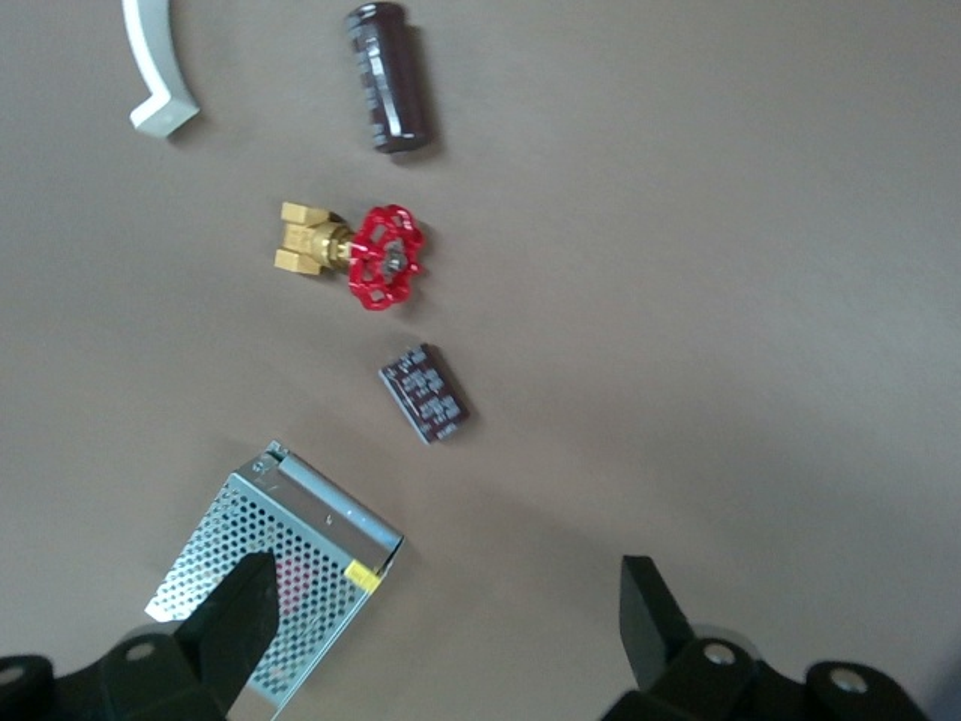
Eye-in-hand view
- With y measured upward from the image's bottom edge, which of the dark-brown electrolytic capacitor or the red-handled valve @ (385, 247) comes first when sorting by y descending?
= the dark-brown electrolytic capacitor
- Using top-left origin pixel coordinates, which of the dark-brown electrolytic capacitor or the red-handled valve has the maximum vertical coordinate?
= the red-handled valve
